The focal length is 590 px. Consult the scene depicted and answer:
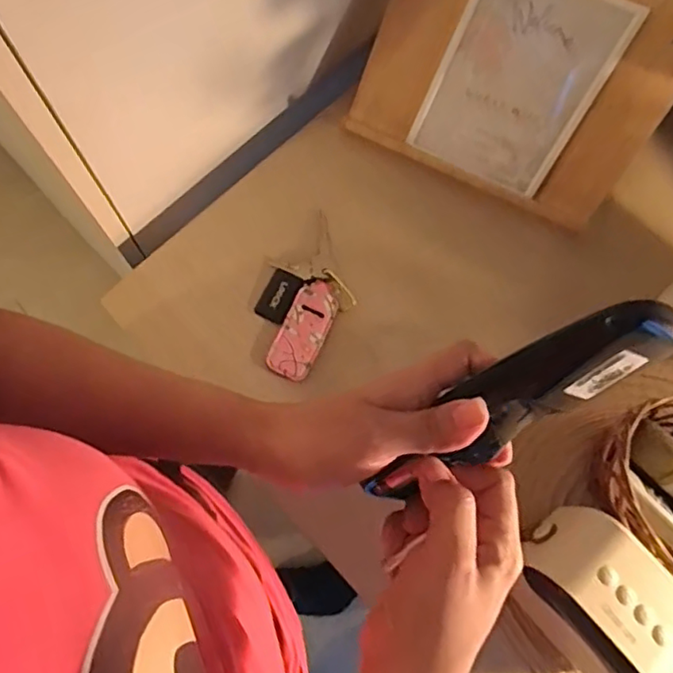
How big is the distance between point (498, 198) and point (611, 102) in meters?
0.12

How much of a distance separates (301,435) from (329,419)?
1.6 centimetres

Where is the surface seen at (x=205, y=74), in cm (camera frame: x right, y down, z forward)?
(-11.3, -22.6, 48.6)

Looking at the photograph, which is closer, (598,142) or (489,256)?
(598,142)

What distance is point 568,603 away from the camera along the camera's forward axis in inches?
17.65

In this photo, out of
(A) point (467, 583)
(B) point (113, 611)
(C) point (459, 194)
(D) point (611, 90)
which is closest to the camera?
(B) point (113, 611)

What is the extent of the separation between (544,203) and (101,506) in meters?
0.50

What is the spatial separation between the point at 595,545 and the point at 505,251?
0.900 feet

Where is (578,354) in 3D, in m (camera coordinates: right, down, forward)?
(0.097, 0.006, 0.255)

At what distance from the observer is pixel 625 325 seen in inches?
9.49

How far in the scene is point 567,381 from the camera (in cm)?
26.0

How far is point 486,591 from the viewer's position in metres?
0.29

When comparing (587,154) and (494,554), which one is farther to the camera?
(587,154)

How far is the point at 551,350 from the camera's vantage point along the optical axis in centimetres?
26.3

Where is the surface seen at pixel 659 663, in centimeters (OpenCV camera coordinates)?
(21.0, 21.3, 43.1)

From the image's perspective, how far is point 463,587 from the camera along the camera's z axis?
0.28 m

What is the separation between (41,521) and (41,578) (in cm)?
2.0

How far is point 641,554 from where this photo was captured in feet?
1.47

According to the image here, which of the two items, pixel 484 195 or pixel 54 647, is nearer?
pixel 54 647

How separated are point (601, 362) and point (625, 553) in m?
0.26

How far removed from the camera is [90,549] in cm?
21.3

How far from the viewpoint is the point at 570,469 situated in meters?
0.54

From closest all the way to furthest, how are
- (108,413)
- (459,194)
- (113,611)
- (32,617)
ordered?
(32,617), (113,611), (108,413), (459,194)
